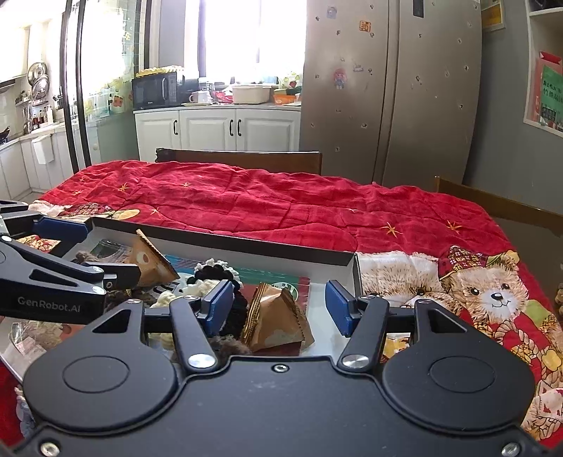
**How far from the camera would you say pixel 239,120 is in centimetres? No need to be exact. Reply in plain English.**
I'd say 163cm.

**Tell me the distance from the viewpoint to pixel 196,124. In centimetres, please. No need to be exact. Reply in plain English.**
It's roughly 169cm from the lens.

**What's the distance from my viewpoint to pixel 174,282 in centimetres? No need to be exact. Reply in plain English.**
24cm or so.

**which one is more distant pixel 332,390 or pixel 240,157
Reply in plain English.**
Pixel 240,157 is deeper.

